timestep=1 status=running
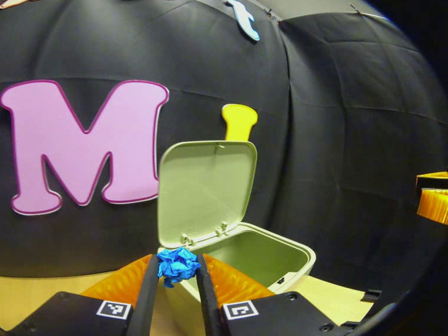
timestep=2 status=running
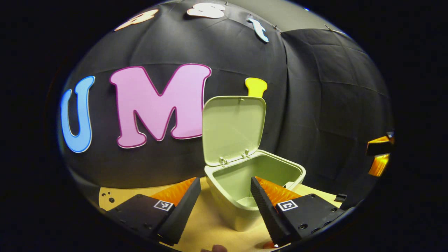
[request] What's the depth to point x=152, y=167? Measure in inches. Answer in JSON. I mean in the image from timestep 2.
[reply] {"answer_in": 14.8}
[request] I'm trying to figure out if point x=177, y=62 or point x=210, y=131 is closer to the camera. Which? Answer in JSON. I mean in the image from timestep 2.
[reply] {"answer": "point x=210, y=131"}
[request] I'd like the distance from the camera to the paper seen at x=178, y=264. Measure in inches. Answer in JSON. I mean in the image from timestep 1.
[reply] {"answer_in": 4.8}
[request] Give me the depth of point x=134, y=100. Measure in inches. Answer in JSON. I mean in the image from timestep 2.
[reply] {"answer_in": 10.5}
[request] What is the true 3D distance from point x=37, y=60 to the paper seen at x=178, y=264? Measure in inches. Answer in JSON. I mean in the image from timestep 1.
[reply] {"answer_in": 17.8}
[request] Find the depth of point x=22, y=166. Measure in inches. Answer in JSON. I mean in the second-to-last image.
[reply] {"answer_in": 7.9}
